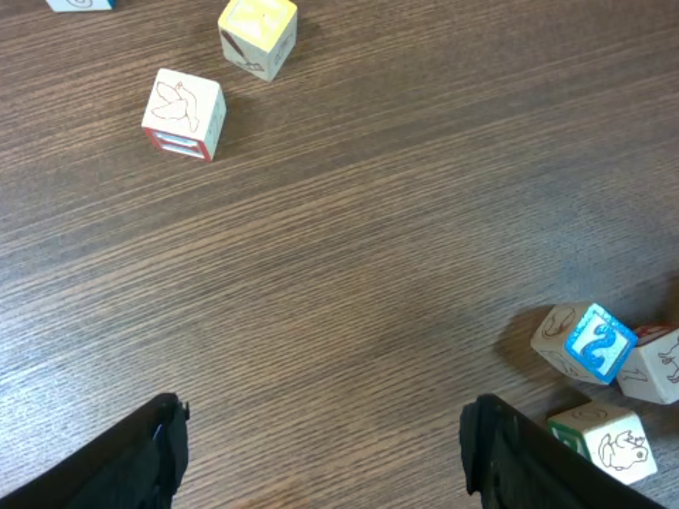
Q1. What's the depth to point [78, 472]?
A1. approx. 2.4 inches

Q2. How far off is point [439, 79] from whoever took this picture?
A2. approx. 10.4 inches

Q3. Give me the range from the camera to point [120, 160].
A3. approx. 9.2 inches

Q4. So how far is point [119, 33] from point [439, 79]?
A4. approx. 7.0 inches

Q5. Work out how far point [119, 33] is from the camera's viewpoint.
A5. approx. 9.6 inches

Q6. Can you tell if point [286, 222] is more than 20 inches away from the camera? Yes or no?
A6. no

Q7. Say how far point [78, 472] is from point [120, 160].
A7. approx. 8.1 inches

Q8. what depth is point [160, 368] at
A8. approx. 8.8 inches

